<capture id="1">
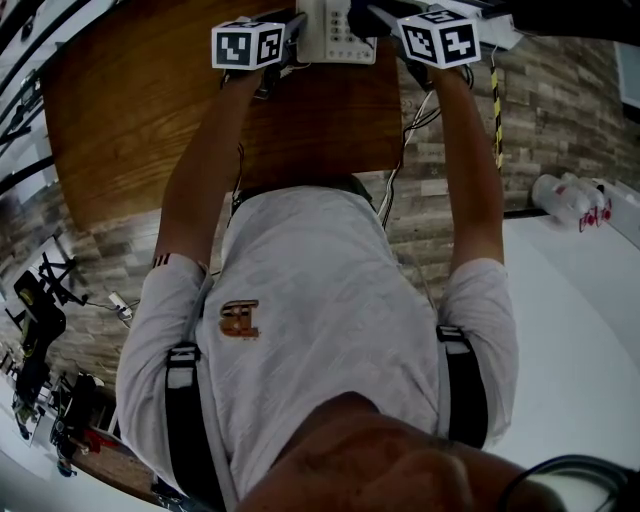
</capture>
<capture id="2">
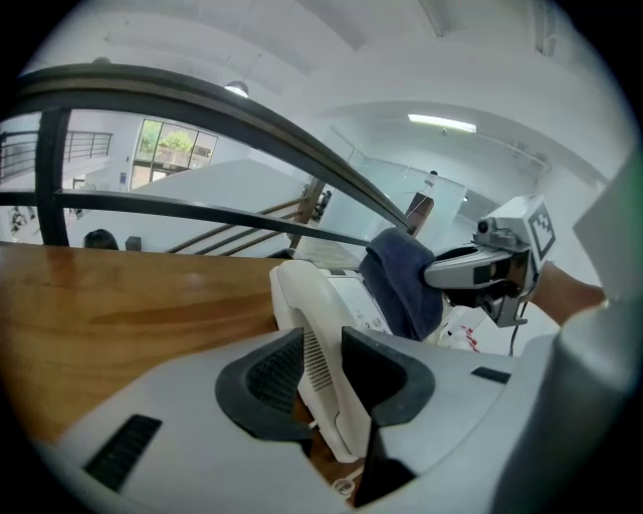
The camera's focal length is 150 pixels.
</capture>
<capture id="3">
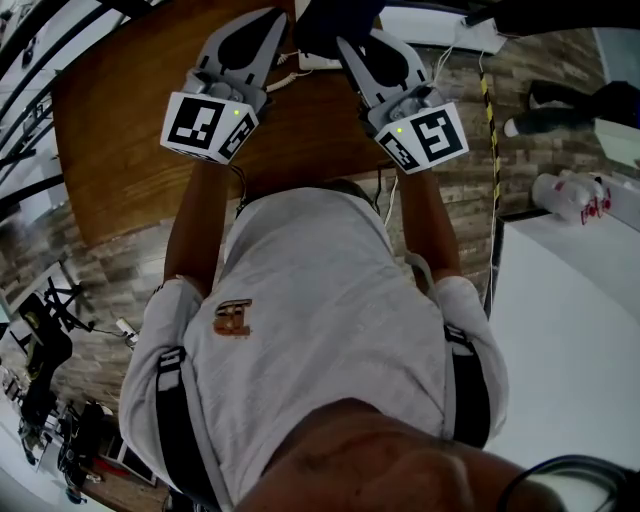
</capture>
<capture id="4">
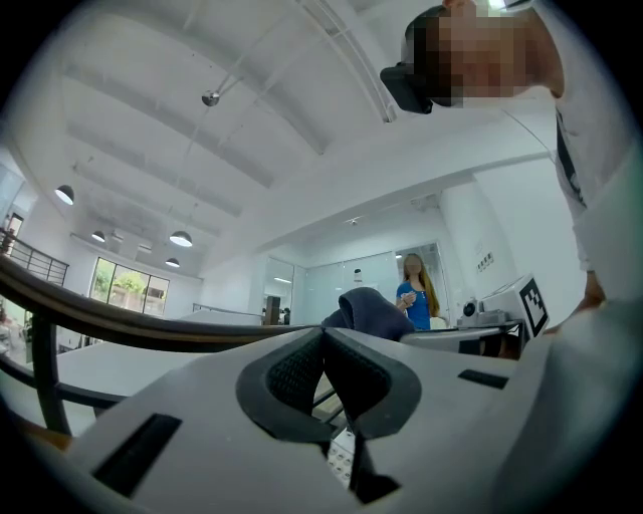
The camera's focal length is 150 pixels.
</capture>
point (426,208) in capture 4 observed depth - 3758 millimeters
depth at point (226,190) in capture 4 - 3515 millimeters
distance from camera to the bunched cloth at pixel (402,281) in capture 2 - 158 millimeters
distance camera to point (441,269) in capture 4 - 3235 millimeters
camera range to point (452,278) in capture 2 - 134 millimeters
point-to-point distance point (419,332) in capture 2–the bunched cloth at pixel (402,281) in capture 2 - 69 millimeters
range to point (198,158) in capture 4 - 2452 millimeters
